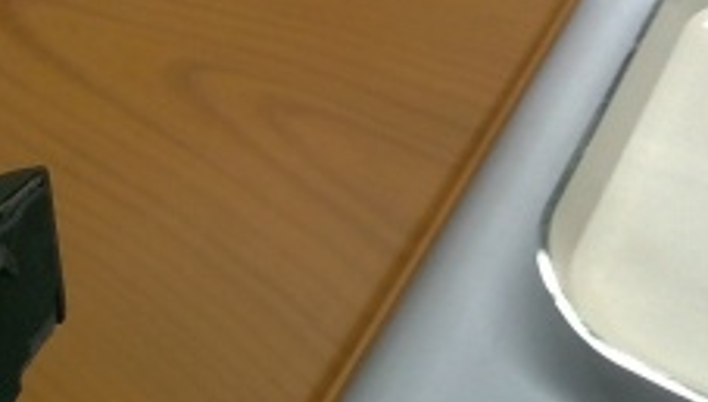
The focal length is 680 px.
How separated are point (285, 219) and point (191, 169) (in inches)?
1.43

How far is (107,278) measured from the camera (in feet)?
0.618

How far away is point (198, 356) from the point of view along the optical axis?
174 mm

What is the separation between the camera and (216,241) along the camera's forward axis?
0.627 feet

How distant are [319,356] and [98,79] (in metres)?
0.131

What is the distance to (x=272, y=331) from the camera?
0.175 meters

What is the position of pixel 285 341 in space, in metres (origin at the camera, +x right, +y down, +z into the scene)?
(-0.017, 0.035, 0.173)

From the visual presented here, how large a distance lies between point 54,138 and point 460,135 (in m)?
0.132

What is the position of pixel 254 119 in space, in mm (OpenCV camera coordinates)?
(-32, -26, 214)

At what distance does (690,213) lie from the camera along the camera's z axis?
0.181m

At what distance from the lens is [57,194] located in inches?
8.16

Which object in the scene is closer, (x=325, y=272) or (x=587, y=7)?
(x=325, y=272)

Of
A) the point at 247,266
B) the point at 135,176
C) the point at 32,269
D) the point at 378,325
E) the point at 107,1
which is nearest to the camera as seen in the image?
the point at 32,269

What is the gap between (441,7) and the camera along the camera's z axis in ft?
0.759

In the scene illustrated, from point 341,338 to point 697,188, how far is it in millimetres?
103

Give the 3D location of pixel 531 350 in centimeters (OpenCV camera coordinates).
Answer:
(4.2, 3.6, 16.7)

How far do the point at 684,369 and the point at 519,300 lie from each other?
39 mm

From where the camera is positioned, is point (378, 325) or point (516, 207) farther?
point (516, 207)

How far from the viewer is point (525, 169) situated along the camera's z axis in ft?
0.638

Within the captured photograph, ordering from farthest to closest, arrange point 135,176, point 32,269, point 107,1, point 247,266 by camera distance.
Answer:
point 107,1 → point 135,176 → point 247,266 → point 32,269

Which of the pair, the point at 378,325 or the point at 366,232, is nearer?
the point at 378,325

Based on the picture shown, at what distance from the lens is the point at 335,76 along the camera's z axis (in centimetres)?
22.0

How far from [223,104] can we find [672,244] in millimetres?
138
